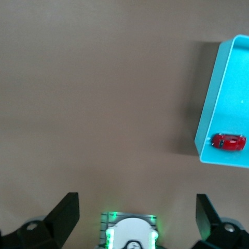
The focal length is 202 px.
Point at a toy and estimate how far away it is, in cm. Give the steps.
Location: (228, 141)
Edges: (211, 141), (245, 143)
Apparent span = √((245 - 211)² + (143 - 141)²) = 34 px
Physical span ≈ 9.7 cm
Distance = focal length · physical span / apparent span = 202 · 9.7 / 34 = 57.6 cm
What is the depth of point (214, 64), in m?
0.54
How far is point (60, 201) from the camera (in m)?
0.13
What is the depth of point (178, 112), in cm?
58.1
